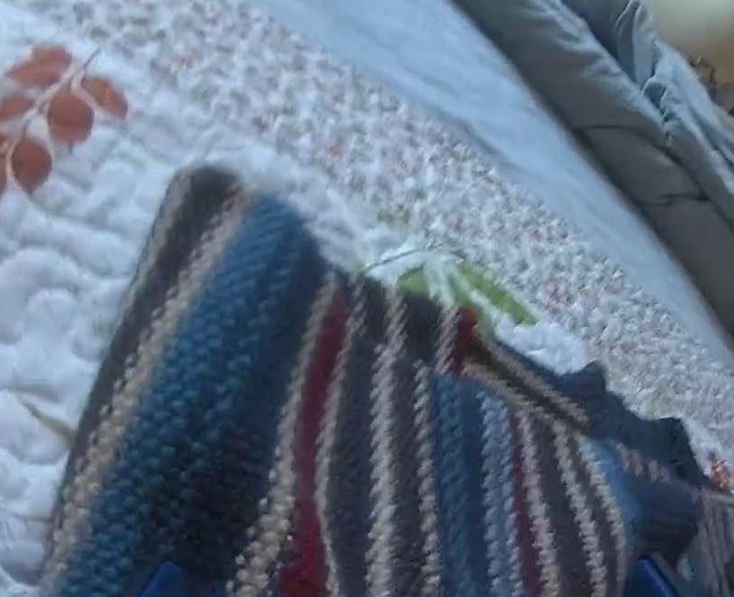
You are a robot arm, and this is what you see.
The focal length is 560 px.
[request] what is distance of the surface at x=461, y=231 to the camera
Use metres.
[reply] 0.371 metres
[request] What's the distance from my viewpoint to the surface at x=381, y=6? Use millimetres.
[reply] 558 millimetres
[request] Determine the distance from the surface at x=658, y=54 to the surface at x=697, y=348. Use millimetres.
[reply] 567 millimetres
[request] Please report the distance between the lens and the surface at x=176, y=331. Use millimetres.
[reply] 146 millimetres
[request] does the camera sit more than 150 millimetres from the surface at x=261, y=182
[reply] yes
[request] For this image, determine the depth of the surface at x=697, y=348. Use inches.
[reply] 24.1 inches
